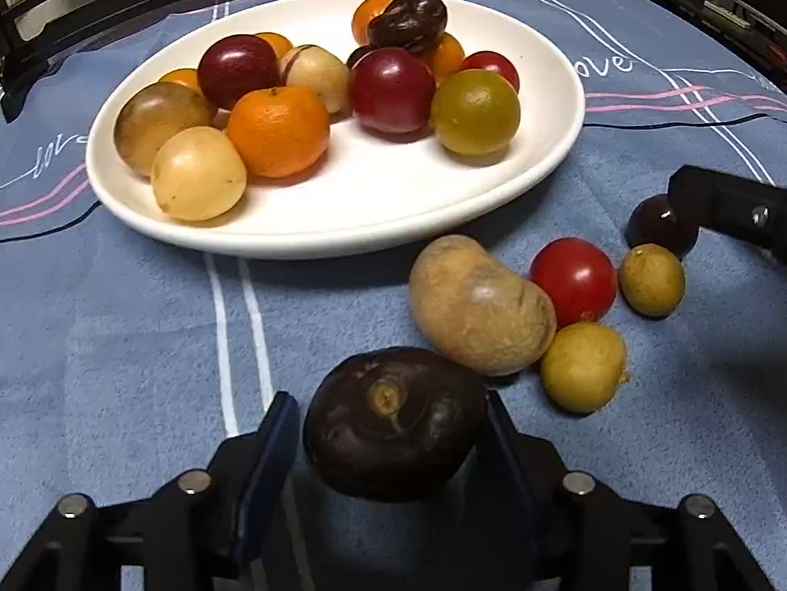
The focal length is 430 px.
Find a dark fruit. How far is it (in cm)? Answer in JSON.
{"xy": [396, 422], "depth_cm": 10.1}
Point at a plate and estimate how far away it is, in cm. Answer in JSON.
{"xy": [553, 155], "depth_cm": 14.1}
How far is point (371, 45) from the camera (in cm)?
19.1
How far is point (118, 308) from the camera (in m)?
0.148
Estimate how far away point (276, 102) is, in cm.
15.6
